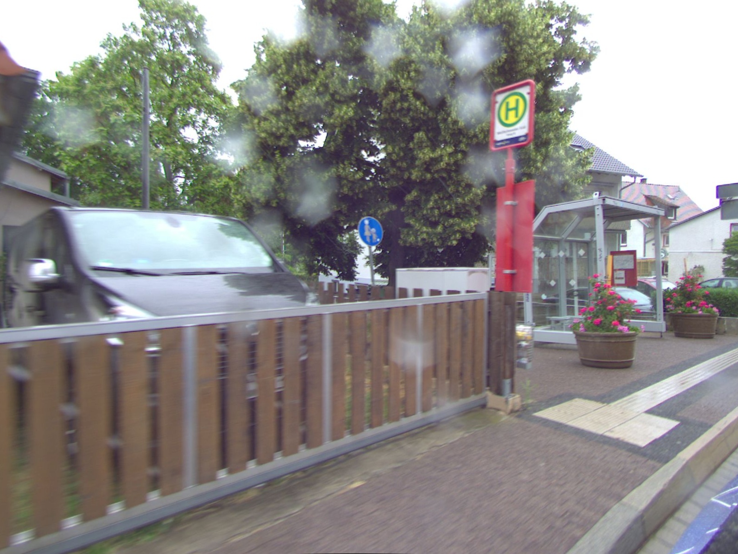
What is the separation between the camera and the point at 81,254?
3.22 meters

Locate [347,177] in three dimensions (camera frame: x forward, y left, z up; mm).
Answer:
(10714, 519, 2261)

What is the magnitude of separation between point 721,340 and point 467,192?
17.9ft

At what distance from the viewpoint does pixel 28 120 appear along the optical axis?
12.2 feet

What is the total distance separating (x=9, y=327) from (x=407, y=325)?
3.94m

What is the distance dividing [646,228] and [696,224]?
8.46 metres

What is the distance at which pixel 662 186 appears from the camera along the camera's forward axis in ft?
160

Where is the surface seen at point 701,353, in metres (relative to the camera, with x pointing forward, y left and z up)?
(7.30, -5.19, -1.15)

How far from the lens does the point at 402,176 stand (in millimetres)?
10727

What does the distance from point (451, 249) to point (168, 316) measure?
12008mm

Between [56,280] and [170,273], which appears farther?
[56,280]

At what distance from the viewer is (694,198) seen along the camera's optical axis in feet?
160

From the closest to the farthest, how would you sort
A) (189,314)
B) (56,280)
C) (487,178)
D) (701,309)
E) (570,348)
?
(189,314) < (56,280) < (570,348) < (701,309) < (487,178)

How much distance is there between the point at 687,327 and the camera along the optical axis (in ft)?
31.5

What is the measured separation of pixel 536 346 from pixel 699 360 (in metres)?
2.43

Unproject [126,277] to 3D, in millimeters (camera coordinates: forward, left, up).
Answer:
(2687, 1440, -3)

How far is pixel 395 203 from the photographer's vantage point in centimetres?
1328

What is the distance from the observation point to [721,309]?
10416mm

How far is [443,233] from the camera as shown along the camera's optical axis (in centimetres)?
1032

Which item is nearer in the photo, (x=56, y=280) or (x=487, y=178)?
(x=56, y=280)

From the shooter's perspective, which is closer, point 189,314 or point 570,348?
point 189,314

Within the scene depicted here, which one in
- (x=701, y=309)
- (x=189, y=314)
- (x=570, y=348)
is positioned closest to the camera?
(x=189, y=314)

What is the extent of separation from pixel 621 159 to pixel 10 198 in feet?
99.4
